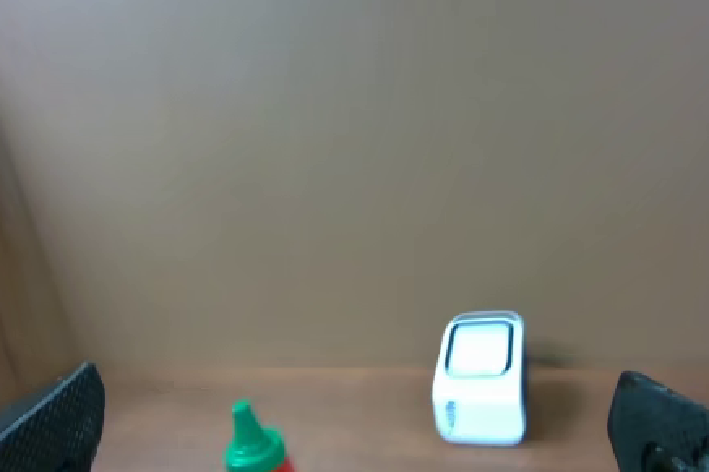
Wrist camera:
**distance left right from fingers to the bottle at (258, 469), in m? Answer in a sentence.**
The off-center distance of the bottle at (258, 469) from the gripper centerline is 0.063 meters left.

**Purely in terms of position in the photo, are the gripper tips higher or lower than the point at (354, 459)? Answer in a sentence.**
The gripper tips are higher in the photo.

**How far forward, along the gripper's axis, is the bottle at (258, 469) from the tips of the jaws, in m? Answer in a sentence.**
The along-axis distance from the fingertips to the bottle at (258, 469) works out to 0.160 meters.

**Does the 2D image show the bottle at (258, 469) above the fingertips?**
No.

